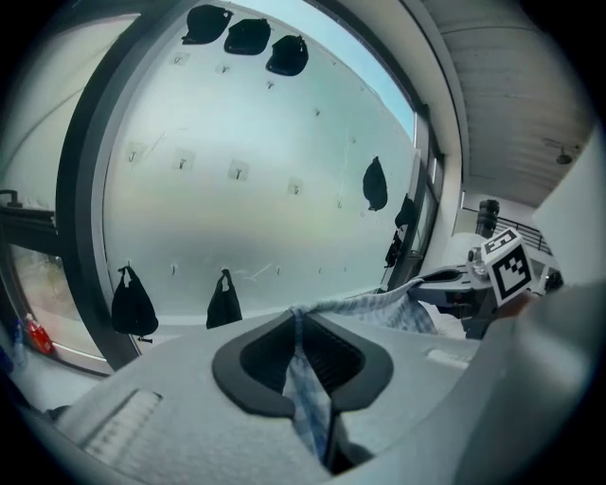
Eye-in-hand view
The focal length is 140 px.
Can you see whether pixel (181, 295) or pixel (311, 137) is farther from the camera?
=> Pixel (311, 137).
How far back from pixel (246, 157) is pixel (401, 219) along the optical axis? No need to be exact.
=> It's 566 millimeters deeper.
At what distance from the camera does pixel (226, 225) appear? No need to be exact.
=> Pixel (226, 225) sits about 393 millimeters away.
the depth at pixel (228, 121)? No need to be exact.
=> Maybe 306 millimeters.
What's the z-distance of pixel (205, 232) from the camera? No need to be exact.
=> Maybe 367 millimeters.
what's the real distance pixel (401, 219) to pixel (181, 295)
No need to be exact.
=> Just about 1317 millimeters.
